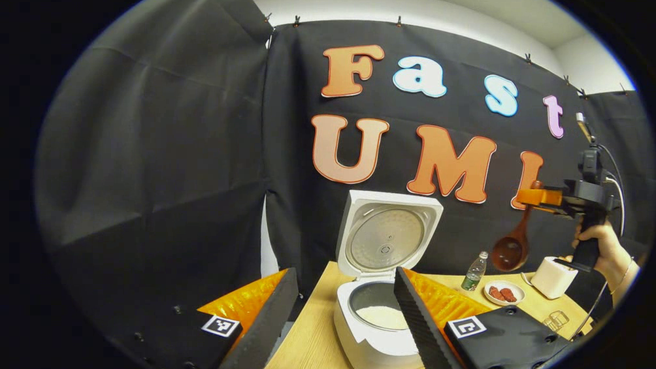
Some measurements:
[INFO] the spot at x=232, y=136 behind the spot at x=402, y=230 (depth) (cm): 25.9
[INFO] viewer distance to the spot at x=379, y=180 (cm): 81.1
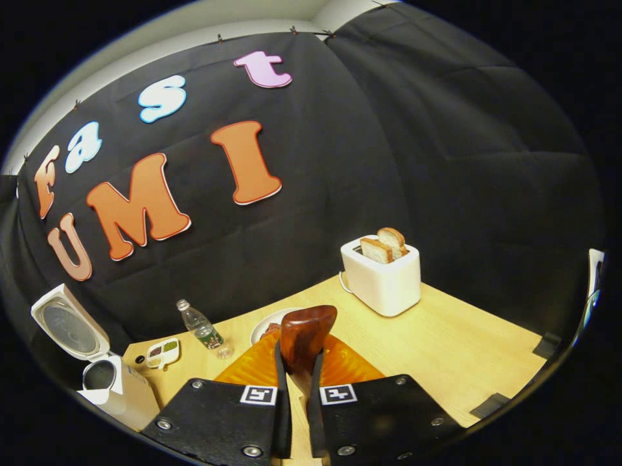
[INFO] viewer distance to the spot at x=446, y=167 (cm): 54.9
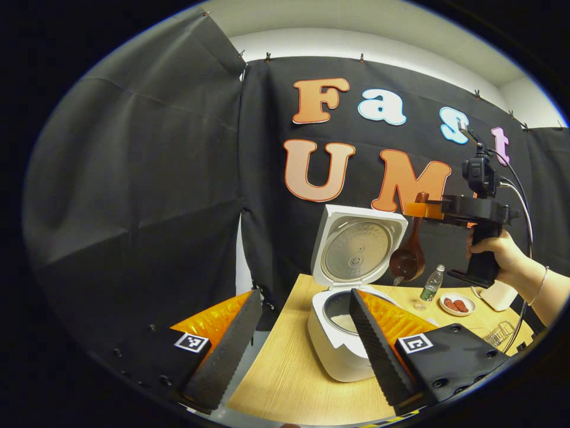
[INFO] viewer distance to the spot at x=147, y=268 (cm): 41.6
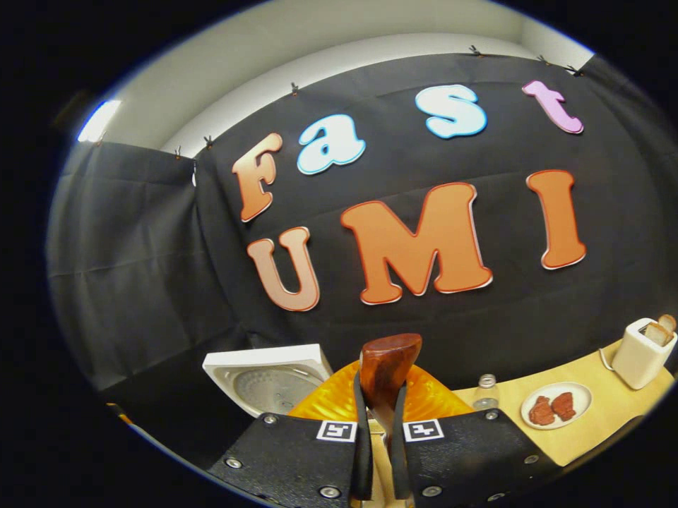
[INFO] viewer distance to the spot at x=498, y=183 (cm): 44.1
